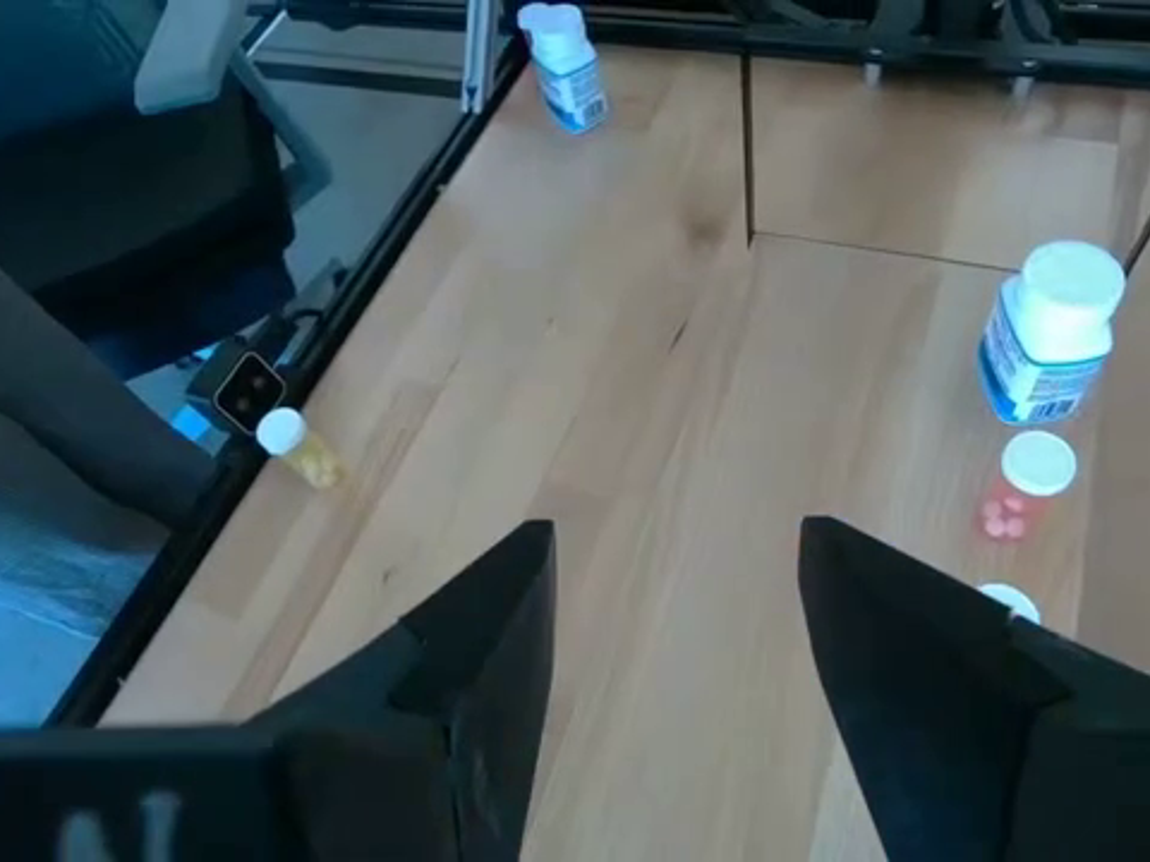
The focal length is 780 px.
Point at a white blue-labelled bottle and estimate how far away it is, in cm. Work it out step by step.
Position in the image: (573, 87)
Edges: (538, 74), (594, 55)
Size in pixels = sqrt((594 - 538)^2 + (74 - 55)^2) = 59 px
Actual size: about 4.6 cm
Depth = focal length * actual size / size in pixels = 780 * 4.6 / 59 = 60.8 cm
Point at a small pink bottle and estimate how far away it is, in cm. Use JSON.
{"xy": [1036, 475], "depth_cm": 30.9}
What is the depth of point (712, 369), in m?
0.435
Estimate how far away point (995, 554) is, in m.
0.355
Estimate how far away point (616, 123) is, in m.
0.632
